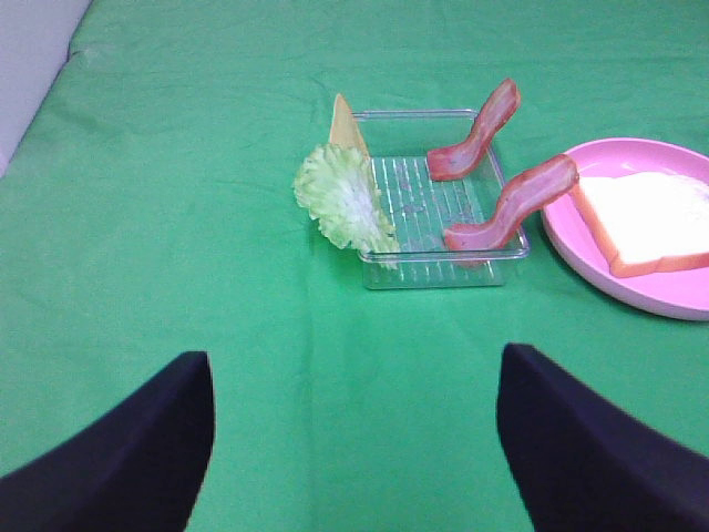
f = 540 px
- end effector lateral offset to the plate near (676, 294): 272mm right
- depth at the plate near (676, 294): 456mm
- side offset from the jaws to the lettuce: 8mm left
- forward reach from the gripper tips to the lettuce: 328mm
